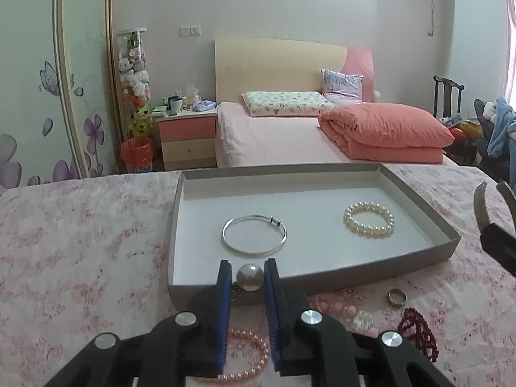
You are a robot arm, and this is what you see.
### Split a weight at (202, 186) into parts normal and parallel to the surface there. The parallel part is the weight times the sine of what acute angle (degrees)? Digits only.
47

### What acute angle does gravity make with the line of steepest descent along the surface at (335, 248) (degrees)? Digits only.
89

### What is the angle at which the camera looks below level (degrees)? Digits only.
30

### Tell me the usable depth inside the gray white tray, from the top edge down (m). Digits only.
0.031

